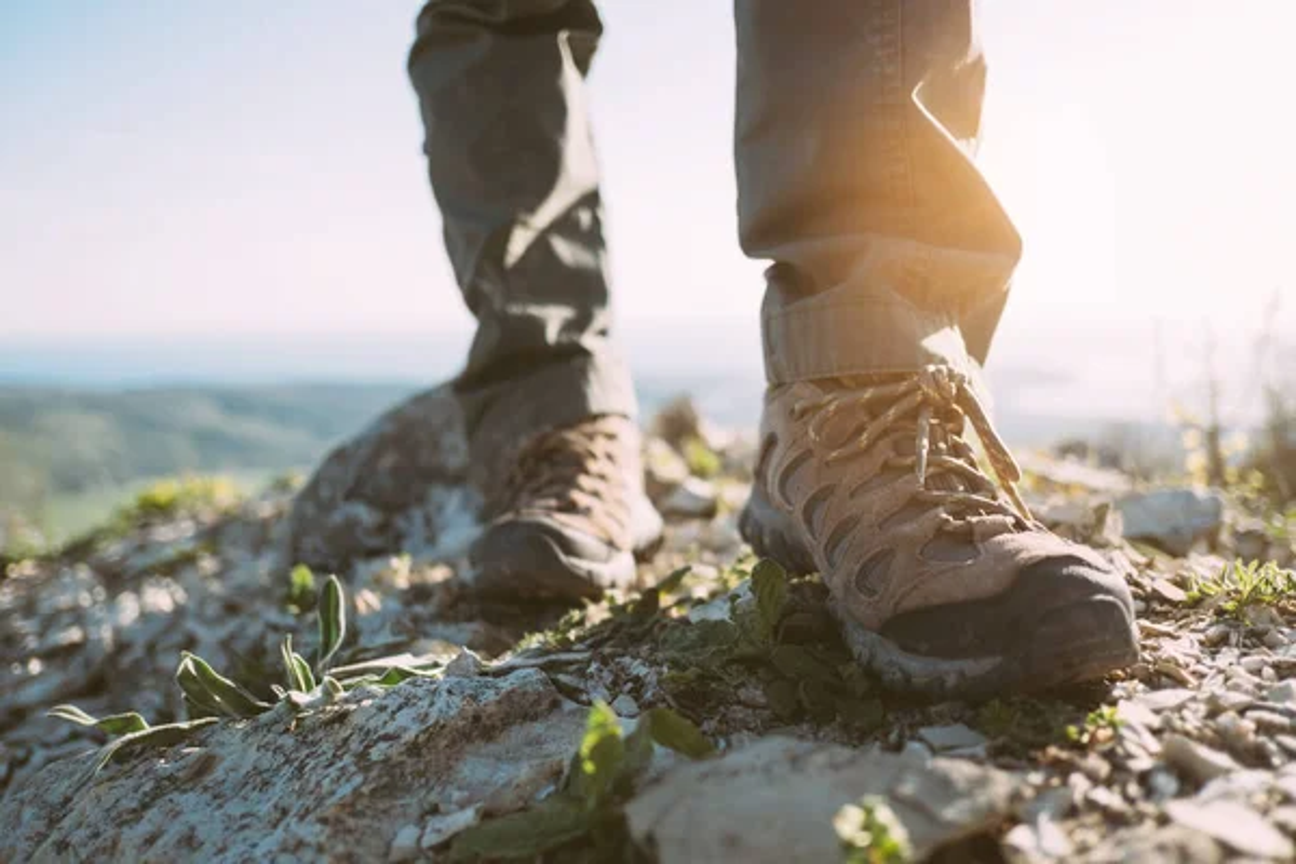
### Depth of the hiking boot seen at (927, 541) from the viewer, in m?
0.690 m.

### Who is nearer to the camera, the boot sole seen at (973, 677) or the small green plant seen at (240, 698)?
The boot sole.

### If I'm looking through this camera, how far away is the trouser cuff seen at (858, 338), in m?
0.767 m.

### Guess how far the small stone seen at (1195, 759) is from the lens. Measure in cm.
57.9 cm.

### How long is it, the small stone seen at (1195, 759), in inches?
1.4 in.

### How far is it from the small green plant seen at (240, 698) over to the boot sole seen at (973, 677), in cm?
44.9 cm.

